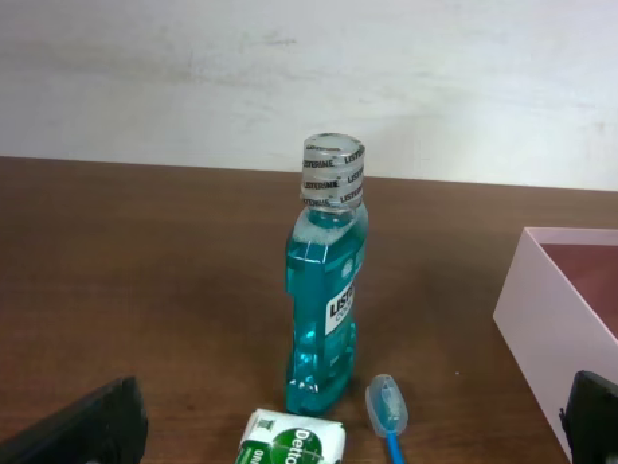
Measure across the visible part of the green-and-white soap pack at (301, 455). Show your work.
Real size ≈ 5.3 cm
Opposite edges: (241, 445), (341, 462)
Apparent size = √((341 - 241)² + (462 - 445)²) = 101 px
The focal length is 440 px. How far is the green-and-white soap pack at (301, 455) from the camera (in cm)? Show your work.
Depth = focal length × real size / apparent size = 440 × 5.3 / 101 = 23.1 cm
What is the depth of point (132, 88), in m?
0.55
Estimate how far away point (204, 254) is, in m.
0.43
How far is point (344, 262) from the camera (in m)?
0.23
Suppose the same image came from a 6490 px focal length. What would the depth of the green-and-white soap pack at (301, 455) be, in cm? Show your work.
Depth = focal length × real size / apparent size = 6490 × 5.3 / 101 = 340.6 cm
